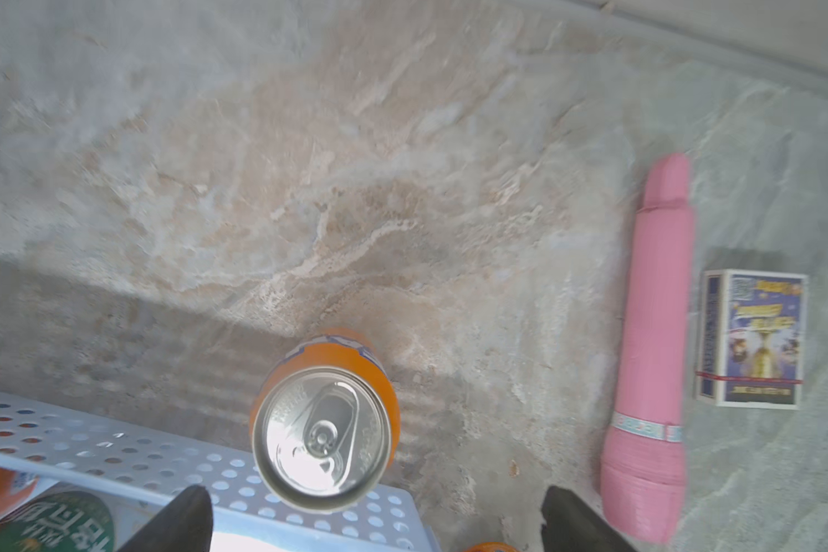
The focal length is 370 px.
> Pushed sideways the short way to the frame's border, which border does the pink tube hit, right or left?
Right.
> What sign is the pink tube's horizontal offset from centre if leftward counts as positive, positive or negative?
Negative.
